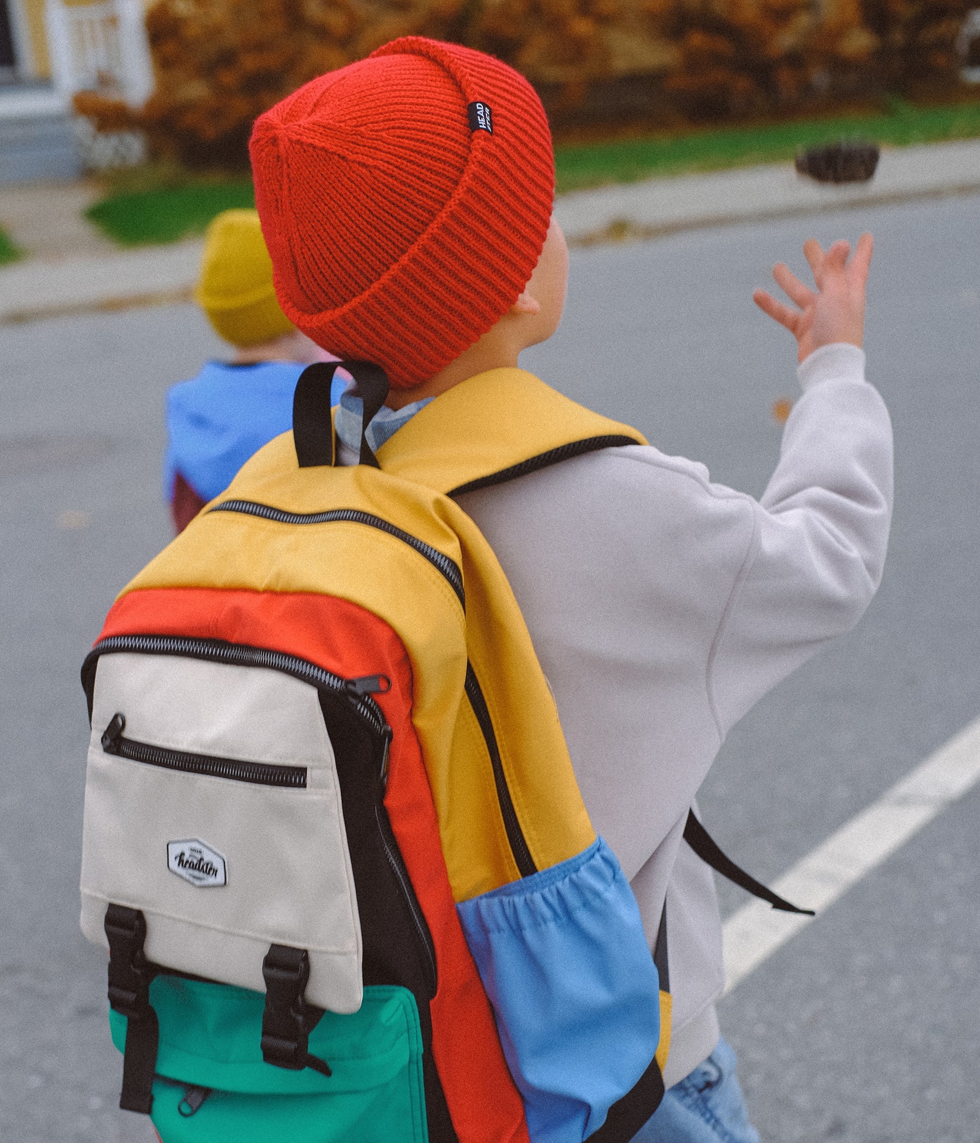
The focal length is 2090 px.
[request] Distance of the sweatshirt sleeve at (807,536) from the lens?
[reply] The estimated depth of the sweatshirt sleeve at (807,536) from the camera is 1.36 m.
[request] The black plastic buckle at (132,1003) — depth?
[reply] Seen from the camera, the black plastic buckle at (132,1003) lies at a depth of 1.33 m.
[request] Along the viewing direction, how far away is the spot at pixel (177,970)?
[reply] From the lens, the spot at pixel (177,970) is about 1.32 m away.
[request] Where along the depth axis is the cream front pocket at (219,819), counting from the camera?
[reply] Measured from the camera, the cream front pocket at (219,819) is 1.26 m away.
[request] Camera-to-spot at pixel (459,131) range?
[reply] The range from the camera to the spot at pixel (459,131) is 1.31 m.
